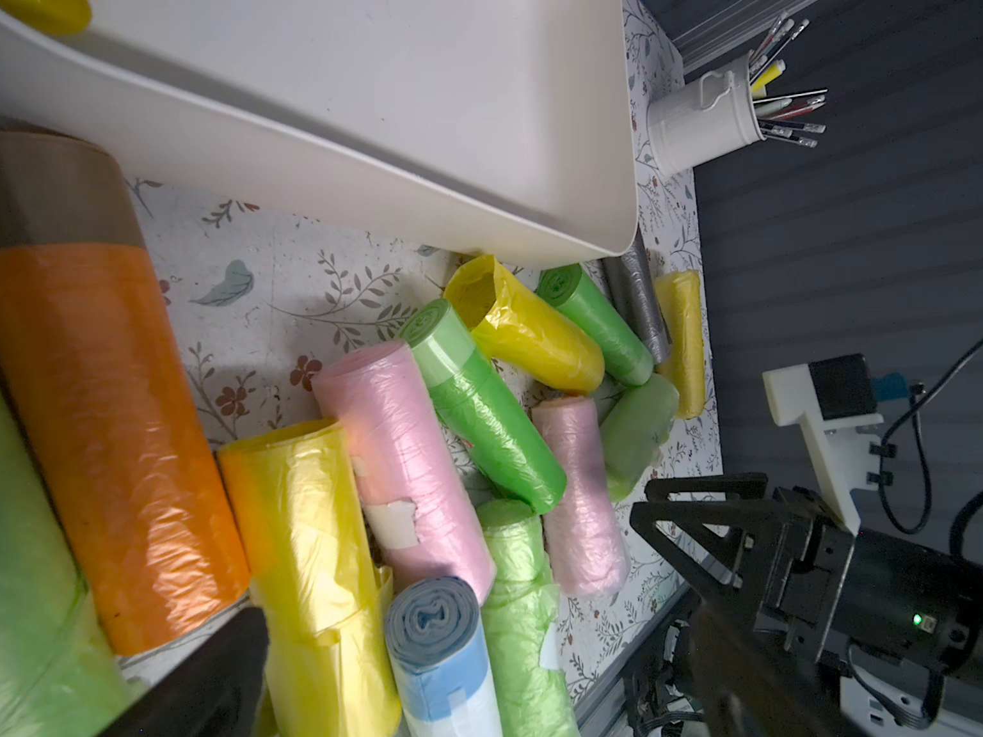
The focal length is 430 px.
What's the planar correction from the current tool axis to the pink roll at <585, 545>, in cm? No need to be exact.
In the gripper's own frame, pointing the fingers straight at the pink roll at <585, 545> calls for a shift of 8 cm right and 15 cm down.

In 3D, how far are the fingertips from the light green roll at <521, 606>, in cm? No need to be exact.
I estimate 17 cm.

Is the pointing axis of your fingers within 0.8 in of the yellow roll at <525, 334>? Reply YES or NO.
NO

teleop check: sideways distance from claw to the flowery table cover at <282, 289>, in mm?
93 mm left, roughly.

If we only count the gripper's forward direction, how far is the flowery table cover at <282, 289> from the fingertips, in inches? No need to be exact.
6 in or so.

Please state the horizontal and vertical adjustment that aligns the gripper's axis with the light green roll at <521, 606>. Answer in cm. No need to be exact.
Move the gripper 3 cm right and 13 cm down.

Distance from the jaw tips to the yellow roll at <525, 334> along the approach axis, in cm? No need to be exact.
Estimated 19 cm.

